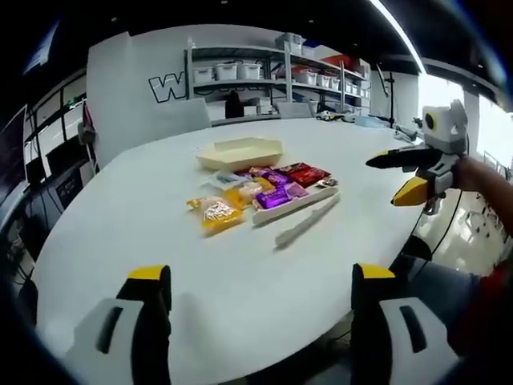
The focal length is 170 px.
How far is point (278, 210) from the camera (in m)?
0.207
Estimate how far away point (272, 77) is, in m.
2.553
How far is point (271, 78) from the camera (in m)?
2.560
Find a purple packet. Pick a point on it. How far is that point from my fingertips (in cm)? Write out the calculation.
Where the fingertips would meet: pixel (256, 257), depth ≈ 12.4 cm
Purple packet: pixel (276, 196), depth ≈ 22.5 cm
Forward = object depth - fingertip depth = 22.5 - 12.4 = 10.1 cm
Right of the fingertips ≈ 2.5 cm
Down from the fingertips ≈ -4.5 cm
Distance = √(forward² + right² + down²) = √(10.1² + 2.5² + (-4.5)²) = 11.3 cm
